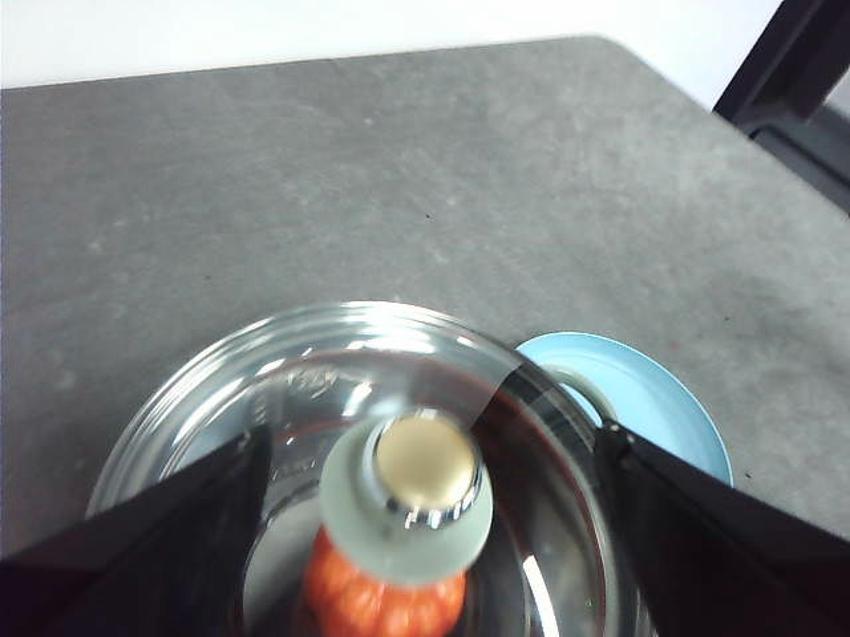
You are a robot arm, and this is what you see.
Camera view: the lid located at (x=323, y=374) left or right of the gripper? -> left
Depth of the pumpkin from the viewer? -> 27.4 cm
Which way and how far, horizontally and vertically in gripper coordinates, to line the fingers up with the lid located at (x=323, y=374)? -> left: 6.1 cm and down: 7.2 cm
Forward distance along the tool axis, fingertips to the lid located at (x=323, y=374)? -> 18.2 cm
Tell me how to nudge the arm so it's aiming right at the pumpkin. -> left: 3.7 cm and down: 14.5 cm
